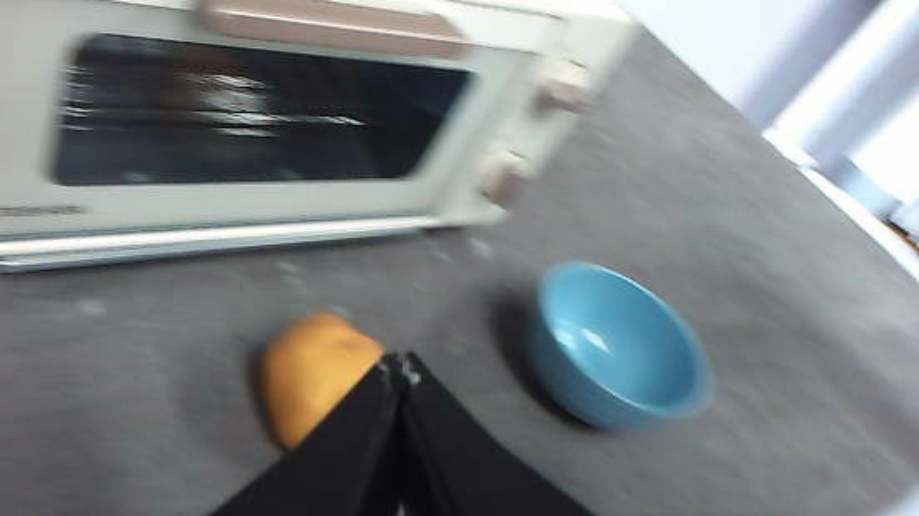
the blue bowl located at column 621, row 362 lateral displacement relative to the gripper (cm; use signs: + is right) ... 15.5
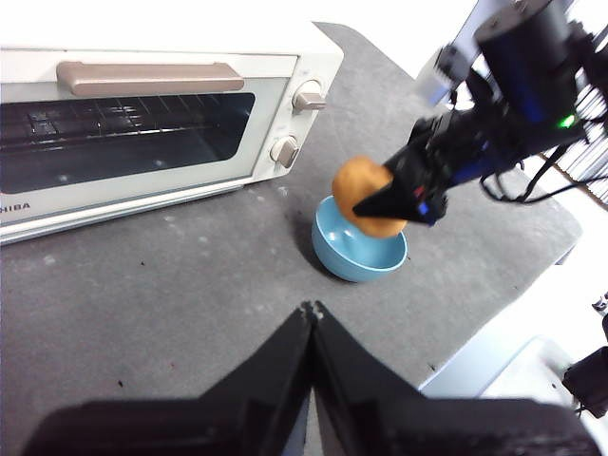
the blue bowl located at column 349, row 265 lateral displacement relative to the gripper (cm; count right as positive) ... 4.0
